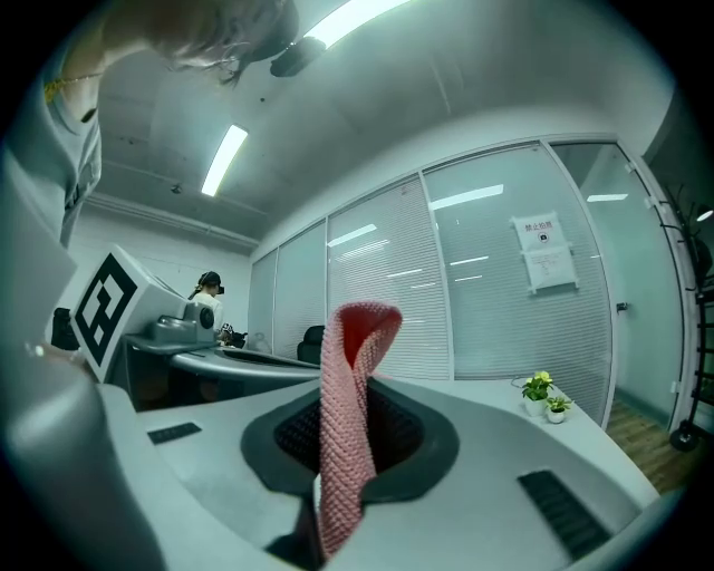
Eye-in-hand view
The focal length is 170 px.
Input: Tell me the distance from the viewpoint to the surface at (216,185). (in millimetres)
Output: 1496mm
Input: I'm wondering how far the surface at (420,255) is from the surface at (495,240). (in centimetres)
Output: 51cm
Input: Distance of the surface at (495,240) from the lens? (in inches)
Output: 33in
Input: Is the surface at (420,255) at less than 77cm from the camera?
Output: No
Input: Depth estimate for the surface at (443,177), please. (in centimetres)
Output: 108cm
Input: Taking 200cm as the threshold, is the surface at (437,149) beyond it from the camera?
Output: No
